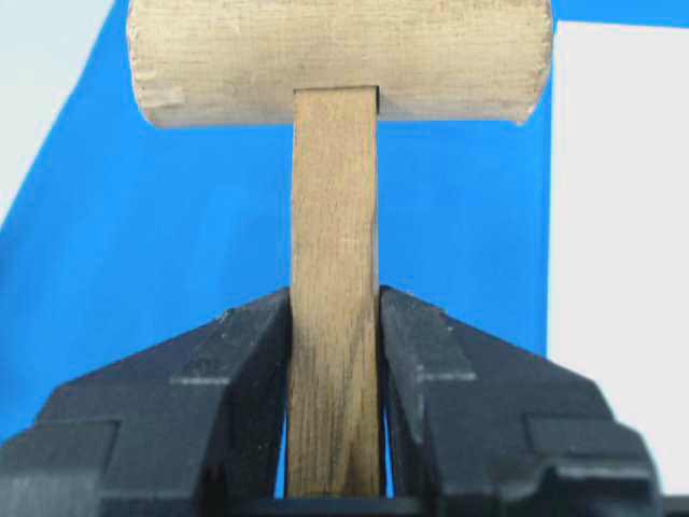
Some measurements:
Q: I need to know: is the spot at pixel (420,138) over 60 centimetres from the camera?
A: No
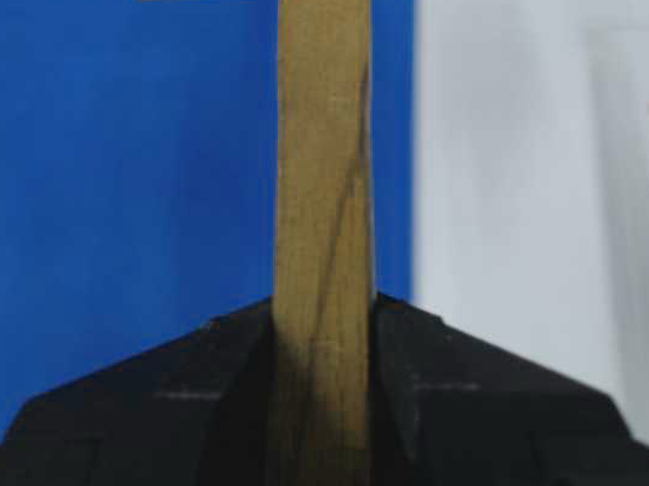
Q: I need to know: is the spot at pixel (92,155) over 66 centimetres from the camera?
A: No
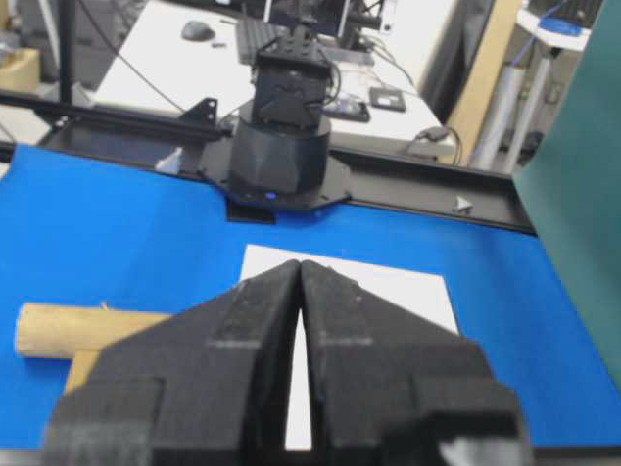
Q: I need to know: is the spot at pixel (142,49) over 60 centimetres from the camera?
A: Yes
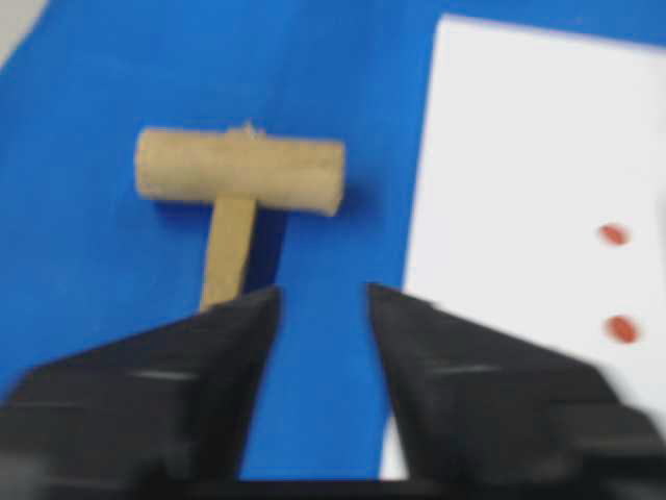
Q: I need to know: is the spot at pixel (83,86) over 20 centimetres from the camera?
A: Yes
